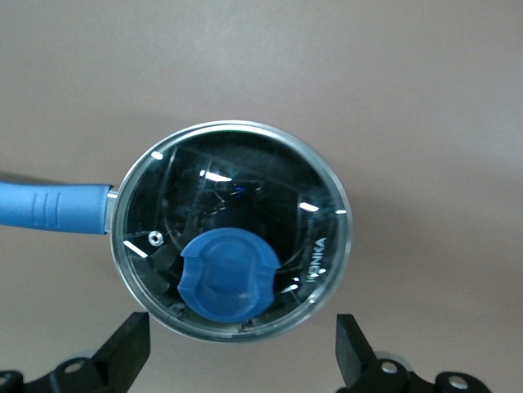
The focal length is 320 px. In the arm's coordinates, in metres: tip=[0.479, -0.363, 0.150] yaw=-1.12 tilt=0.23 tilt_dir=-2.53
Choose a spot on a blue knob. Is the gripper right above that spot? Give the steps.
Blue knob: pixel (227, 274)
Where the gripper would land: (245, 286)
Gap right in the picture ≈ -0.011 m
Gap up in the picture ≈ 0.007 m
Picture right, in the arm's axes = (cos(yaw), sin(yaw)) = (cos(-1.12), sin(-1.12)) = (0.436, -0.900)
Picture up, in the arm's axes = (-sin(yaw), cos(yaw)) = (0.900, 0.436)
Move = gap right · picture right + gap up · picture up = -0.011 · (0.436, -0.900) + 0.007 · (0.900, 0.436) = (0.002, 0.013) m
Target = tip + move = (0.479, -0.363) + (0.002, 0.013) = (0.481, -0.350) m
Distance to move = √(0.002² + 0.013²) = 0.013 m
Lined up (within 0.02 m)? 0.013 < 0.02, so yes
